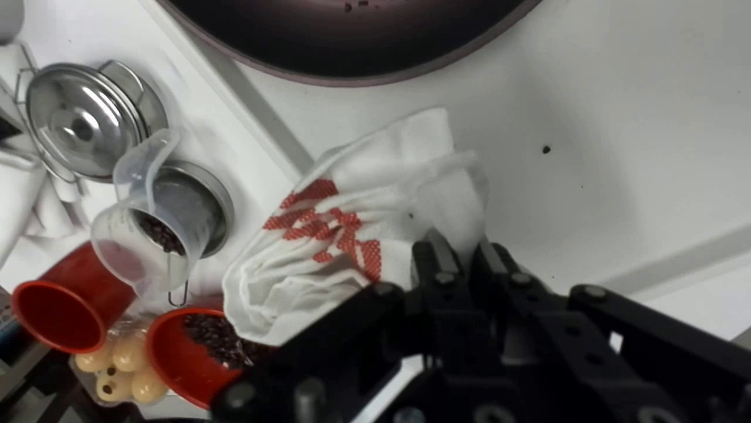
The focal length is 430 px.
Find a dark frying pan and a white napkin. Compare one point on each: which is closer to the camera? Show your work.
Dark frying pan: at (337, 43), depth ≈ 30.3 cm
White napkin: at (389, 187), depth ≈ 16.0 cm
Depths: 16.0 < 30.3
Closer: white napkin
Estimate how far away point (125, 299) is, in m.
0.420
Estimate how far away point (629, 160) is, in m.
0.328
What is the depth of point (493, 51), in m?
0.303
